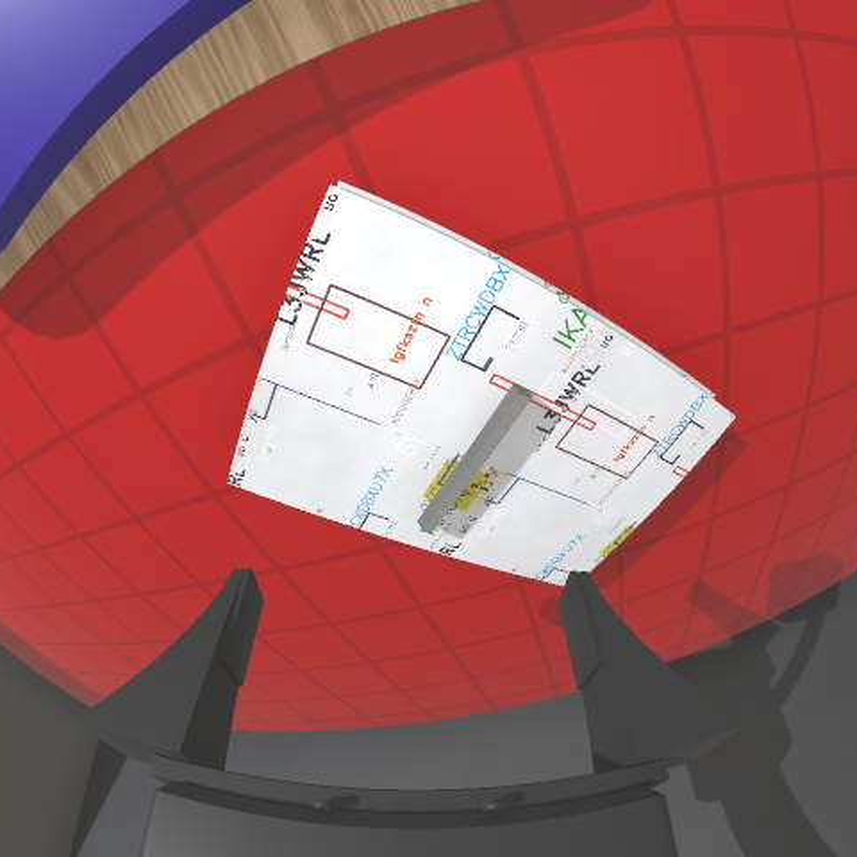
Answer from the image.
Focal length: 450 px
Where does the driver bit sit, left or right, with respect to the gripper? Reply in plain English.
To grasp the driver bit, the jaws have to slide right.
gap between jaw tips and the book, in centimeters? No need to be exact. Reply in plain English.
Distance from the claw tips to the book is estimated at 7 cm.
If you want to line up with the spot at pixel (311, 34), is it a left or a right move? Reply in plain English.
To grasp the spot at pixel (311, 34), the jaws have to slide left.
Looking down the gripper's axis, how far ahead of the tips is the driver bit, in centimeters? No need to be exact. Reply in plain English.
Depth-wise, along the approach, the driver bit lies in front of the fingers by 4 cm.
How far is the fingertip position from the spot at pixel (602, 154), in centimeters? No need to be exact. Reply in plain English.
Straight-line range from the fingertips to the spot at pixel (602, 154): 15 cm.
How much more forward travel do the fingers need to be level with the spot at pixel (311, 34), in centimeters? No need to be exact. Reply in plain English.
Ignoring sideways offset, the spot at pixel (311, 34) is ahead of the fingertips along the gripper's axis by 6 cm.
